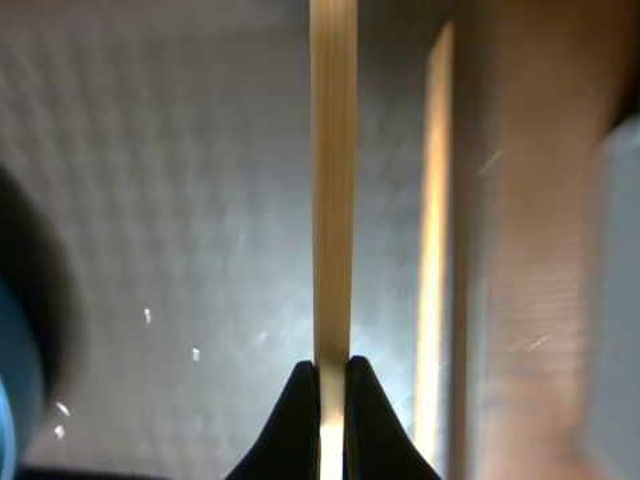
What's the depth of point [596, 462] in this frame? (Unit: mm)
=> About 218 mm.
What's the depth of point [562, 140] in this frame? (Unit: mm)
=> About 176 mm.
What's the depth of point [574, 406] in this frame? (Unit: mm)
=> About 212 mm.
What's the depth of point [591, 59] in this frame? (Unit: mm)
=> About 167 mm.
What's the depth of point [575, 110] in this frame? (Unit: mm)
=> About 172 mm.
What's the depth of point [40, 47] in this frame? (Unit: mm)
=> About 188 mm.
